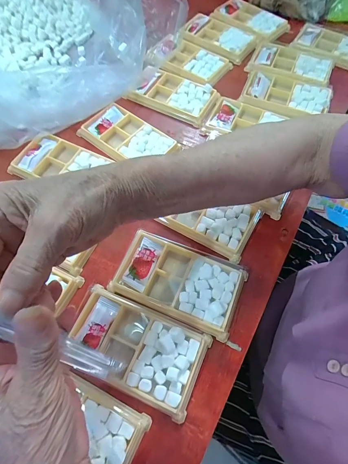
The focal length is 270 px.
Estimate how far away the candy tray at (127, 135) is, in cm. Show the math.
Edges: (76, 133), (179, 149)
Actual size: about 14.9 cm
Size in the image = sqrt((179 - 76)^2 + (149 - 133)^2) = 104 px
Depth = focal length * actual size / size in the image = 270 * 14.9 / 104 = 38.7 cm
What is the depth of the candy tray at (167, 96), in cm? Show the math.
Edges: (130, 91), (204, 122)
Actual size: about 12.6 cm
Size in the image = sqrt((204 - 130)^2 + (122 - 91)^2) = 80 px
Depth = focal length * actual size / size in the image = 270 * 12.6 / 80 = 42.5 cm
